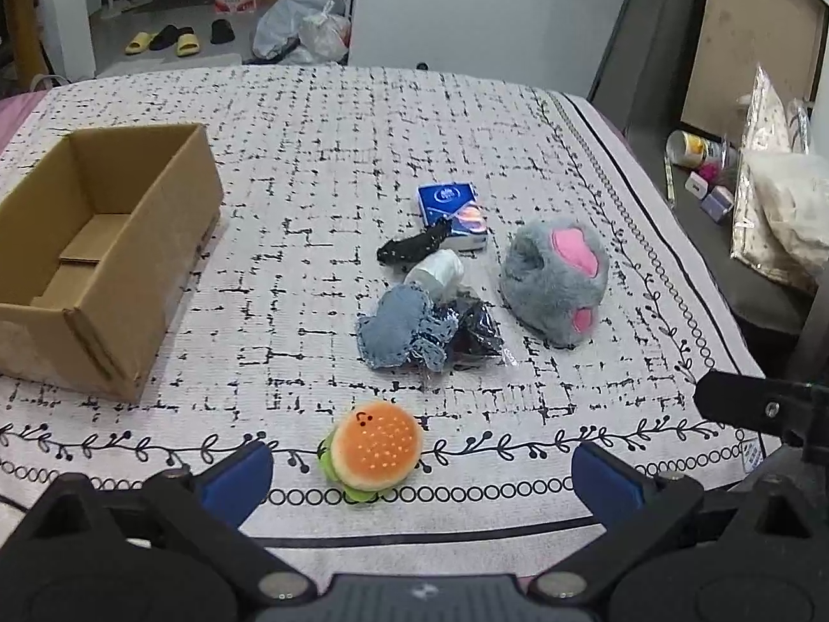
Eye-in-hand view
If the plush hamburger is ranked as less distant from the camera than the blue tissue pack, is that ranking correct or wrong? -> correct
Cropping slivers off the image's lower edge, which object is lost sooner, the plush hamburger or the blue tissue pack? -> the plush hamburger
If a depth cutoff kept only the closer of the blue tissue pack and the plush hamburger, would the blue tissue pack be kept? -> no
